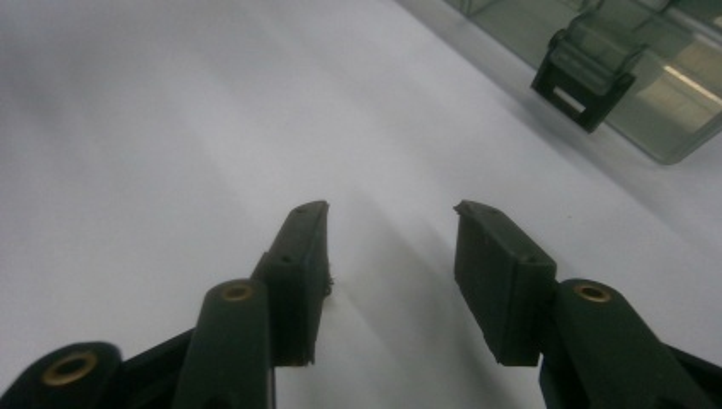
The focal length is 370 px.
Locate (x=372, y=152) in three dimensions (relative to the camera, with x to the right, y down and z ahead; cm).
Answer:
(0.4, -1.9, 13.7)

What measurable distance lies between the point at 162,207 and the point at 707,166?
189 mm

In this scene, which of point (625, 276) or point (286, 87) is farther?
point (286, 87)

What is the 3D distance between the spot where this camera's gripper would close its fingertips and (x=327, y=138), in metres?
0.048

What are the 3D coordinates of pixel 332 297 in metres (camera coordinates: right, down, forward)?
(-0.009, 0.030, 0.118)

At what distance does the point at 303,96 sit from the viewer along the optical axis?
15.2cm

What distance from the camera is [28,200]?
145 mm

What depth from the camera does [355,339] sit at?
0.368 ft

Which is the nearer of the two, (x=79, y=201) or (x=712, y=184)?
(x=712, y=184)

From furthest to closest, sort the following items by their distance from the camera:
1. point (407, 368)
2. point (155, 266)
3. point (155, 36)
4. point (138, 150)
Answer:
1. point (155, 36)
2. point (138, 150)
3. point (155, 266)
4. point (407, 368)

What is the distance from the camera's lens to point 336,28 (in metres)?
0.166

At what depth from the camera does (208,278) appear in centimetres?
12.4

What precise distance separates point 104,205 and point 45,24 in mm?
120

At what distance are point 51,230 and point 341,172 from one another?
0.365ft

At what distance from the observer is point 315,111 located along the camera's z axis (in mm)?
148

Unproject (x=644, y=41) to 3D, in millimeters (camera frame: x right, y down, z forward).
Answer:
(76, -43, 98)

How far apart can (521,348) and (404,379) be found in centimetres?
4.8

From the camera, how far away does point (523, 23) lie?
0.428 ft

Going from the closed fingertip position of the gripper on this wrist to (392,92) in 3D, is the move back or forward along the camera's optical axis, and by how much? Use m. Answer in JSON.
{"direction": "forward", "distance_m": 0.035}

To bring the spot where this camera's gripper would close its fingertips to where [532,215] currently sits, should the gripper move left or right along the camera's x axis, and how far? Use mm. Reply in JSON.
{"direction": "right", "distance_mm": 48}

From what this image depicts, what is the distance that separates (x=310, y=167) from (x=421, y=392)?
83mm

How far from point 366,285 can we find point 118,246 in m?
0.091

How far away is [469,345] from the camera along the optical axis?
0.108 metres

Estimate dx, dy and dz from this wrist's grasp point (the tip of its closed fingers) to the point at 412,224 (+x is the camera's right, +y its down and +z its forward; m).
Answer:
(0.009, 0.000, 0.012)

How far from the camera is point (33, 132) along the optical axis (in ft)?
0.521

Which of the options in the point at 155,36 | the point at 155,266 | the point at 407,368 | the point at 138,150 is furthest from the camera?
the point at 155,36

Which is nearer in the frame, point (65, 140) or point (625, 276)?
point (625, 276)
